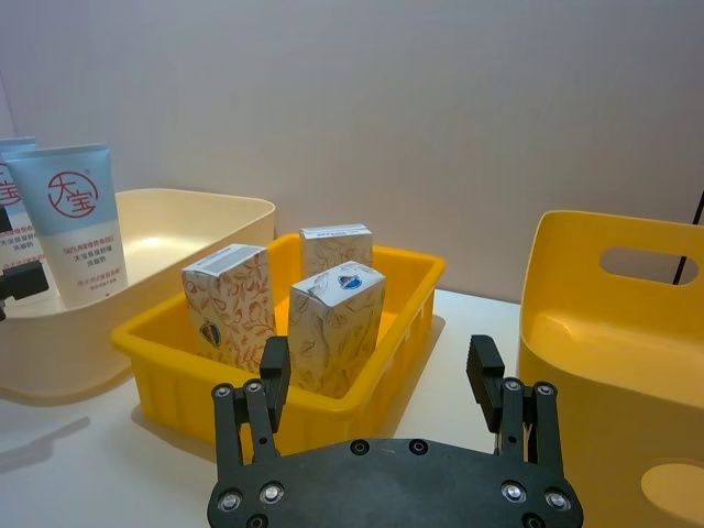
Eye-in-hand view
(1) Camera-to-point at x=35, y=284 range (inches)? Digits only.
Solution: 9.8
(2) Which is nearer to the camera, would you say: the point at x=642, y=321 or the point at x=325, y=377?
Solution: point at x=325, y=377
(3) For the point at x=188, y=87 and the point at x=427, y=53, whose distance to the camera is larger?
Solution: point at x=188, y=87
